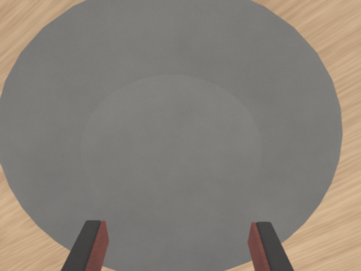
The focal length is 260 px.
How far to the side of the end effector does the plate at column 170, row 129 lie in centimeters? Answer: Probably 0.6 centimetres to the left.
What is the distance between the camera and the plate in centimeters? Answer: Estimated at 17.0 centimetres.
